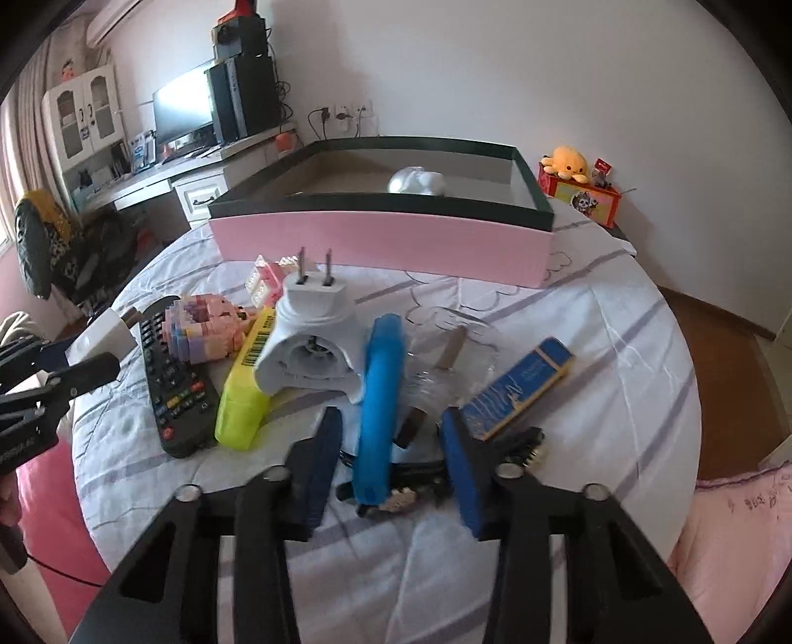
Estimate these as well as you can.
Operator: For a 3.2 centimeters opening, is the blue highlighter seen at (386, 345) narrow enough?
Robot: Yes
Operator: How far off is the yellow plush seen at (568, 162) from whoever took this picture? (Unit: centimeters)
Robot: Roughly 83 centimeters
